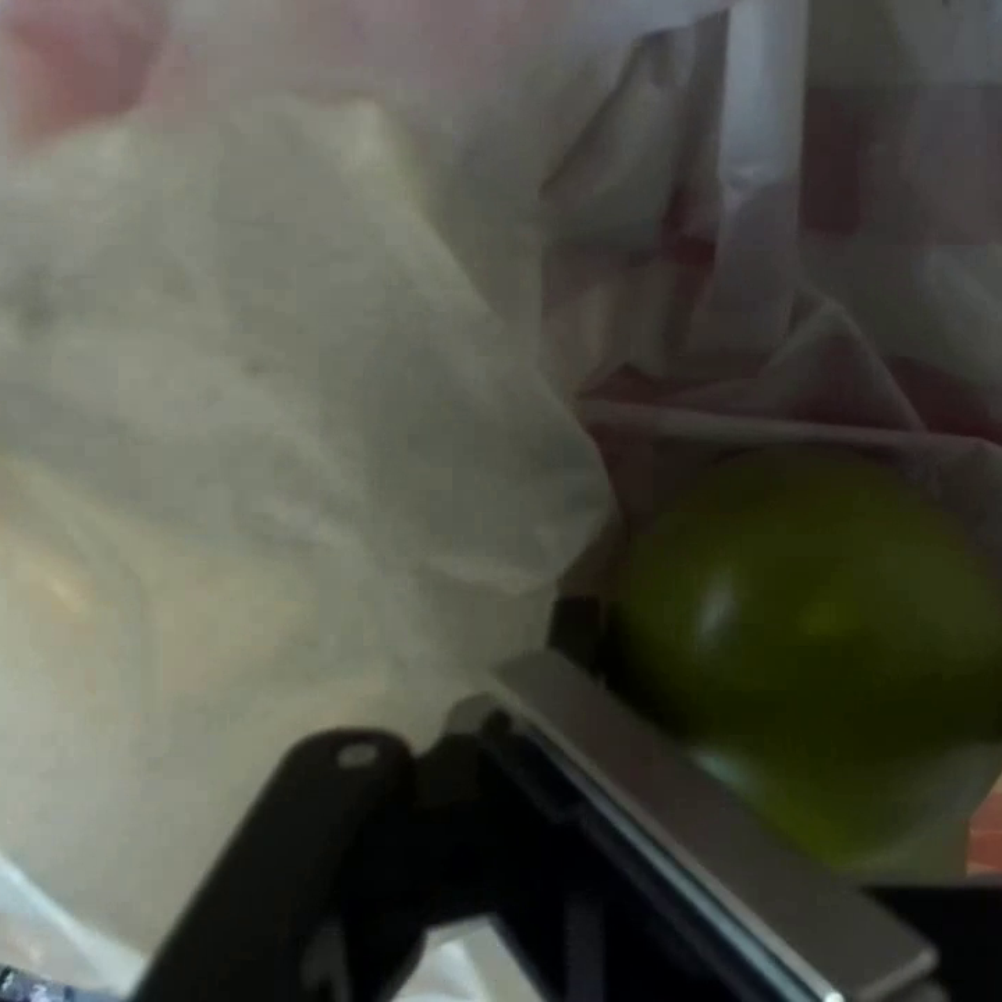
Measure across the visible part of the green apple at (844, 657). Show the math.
Actual span ≈ 6.0 cm
Edge pixels: (669, 508), (992, 783)
Span in the image = √((992 - 669)² + (783 - 508)²) = 424 px
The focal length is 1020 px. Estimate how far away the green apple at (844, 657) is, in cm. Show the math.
Depth = focal length · actual span / span in the image = 1020 · 6.0 / 424 = 14.4 cm
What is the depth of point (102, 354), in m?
0.112
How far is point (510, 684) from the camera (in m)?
0.120
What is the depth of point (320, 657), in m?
0.135
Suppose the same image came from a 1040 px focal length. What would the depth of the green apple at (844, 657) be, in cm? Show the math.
Depth = focal length · actual span / span in the image = 1040 · 6.0 / 424 = 14.7 cm
